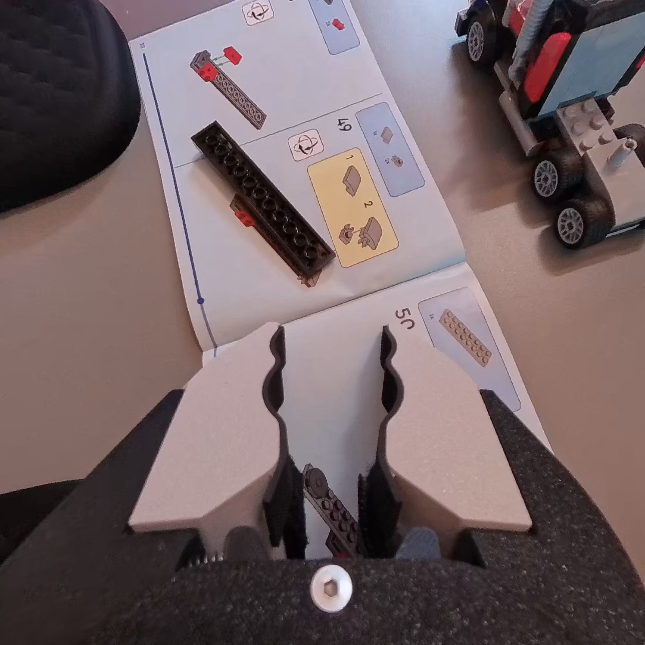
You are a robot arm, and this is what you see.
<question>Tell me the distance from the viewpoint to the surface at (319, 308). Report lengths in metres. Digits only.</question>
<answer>0.159</answer>
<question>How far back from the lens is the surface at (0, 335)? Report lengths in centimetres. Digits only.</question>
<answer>17.9</answer>
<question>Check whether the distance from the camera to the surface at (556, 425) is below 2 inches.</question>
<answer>no</answer>
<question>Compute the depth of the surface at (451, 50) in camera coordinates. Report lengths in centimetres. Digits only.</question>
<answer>19.0</answer>
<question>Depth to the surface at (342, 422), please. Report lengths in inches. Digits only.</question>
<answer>5.6</answer>
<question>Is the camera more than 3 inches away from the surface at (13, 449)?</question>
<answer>yes</answer>
